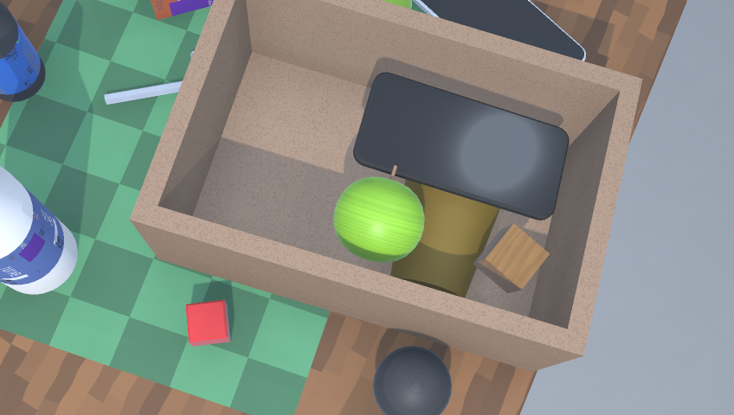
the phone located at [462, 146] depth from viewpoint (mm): 601
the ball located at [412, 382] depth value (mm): 588
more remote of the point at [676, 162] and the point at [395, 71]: point at [676, 162]
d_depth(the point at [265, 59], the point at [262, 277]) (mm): 104
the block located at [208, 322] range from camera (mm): 616
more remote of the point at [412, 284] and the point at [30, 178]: point at [30, 178]
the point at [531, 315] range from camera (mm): 652
